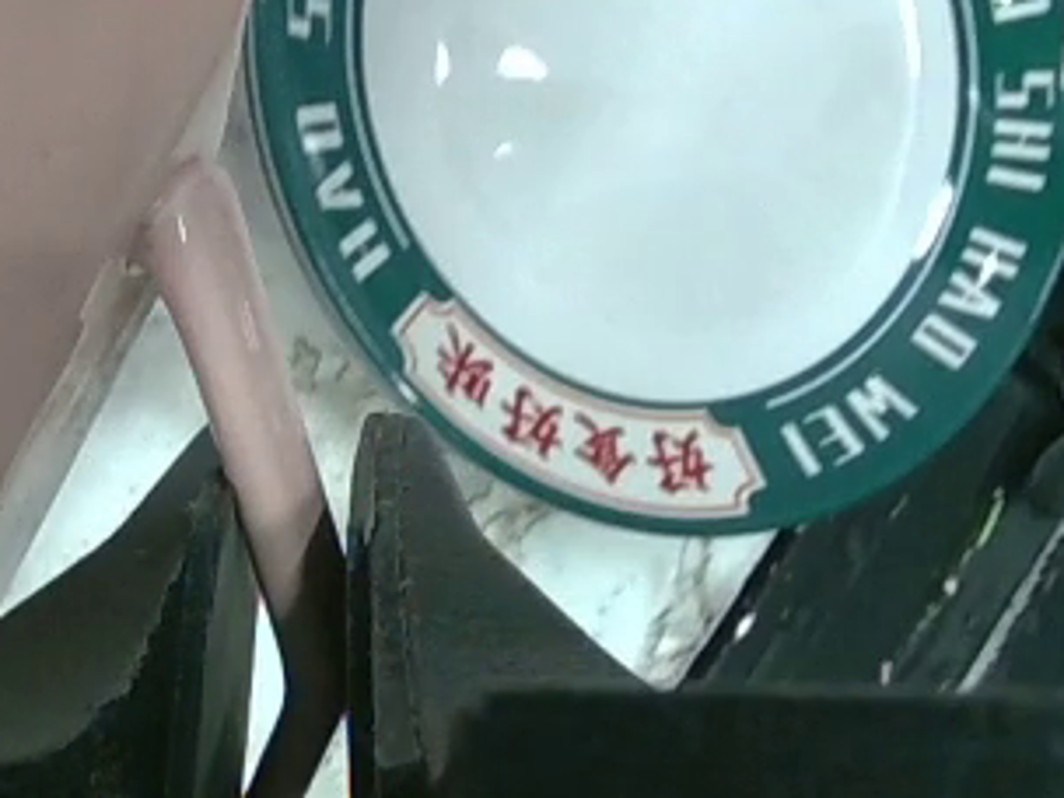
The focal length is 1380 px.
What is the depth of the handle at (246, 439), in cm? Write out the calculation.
Actual size: about 5.7 cm
Opposite edges: (204, 163), (301, 796)
Size in the image = sqrt((301 - 204)^2 + (796 - 163)^2) = 640 px
Depth = focal length * actual size / size in the image = 1380 * 5.7 / 640 = 12.3 cm
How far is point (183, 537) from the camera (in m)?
0.10
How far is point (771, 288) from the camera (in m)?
0.31
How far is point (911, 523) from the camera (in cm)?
33.3
